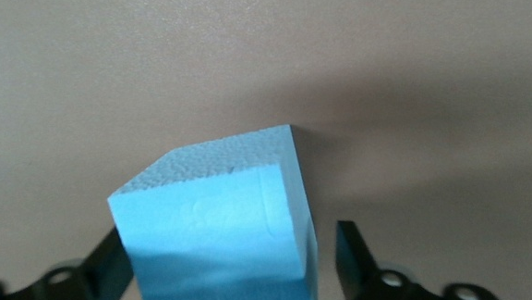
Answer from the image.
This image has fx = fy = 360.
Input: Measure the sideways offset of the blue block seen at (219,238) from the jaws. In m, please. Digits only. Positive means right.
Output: -0.004
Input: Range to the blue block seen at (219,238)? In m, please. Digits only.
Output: 0.109
